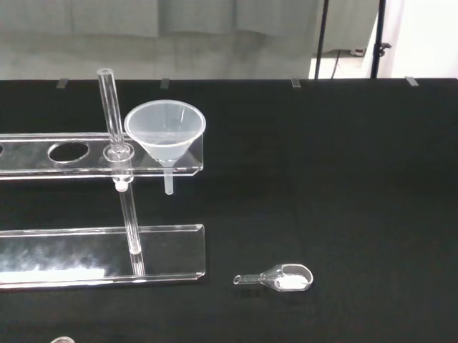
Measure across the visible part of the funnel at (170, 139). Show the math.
Actual size: about 7.7 cm
Edges: (148, 154), (204, 117)
Apparent size = sqrt((204 - 148)^2 + (154 - 117)^2) = 67 px
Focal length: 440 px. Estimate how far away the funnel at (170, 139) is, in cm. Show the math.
Depth = focal length * actual size / apparent size = 440 * 7.7 / 67 = 50.6 cm
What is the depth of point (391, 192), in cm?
75.3
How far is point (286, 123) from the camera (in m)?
0.914
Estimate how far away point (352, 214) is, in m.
0.708
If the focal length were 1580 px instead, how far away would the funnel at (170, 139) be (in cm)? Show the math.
Depth = focal length * actual size / apparent size = 1580 * 7.7 / 67 = 181.6 cm
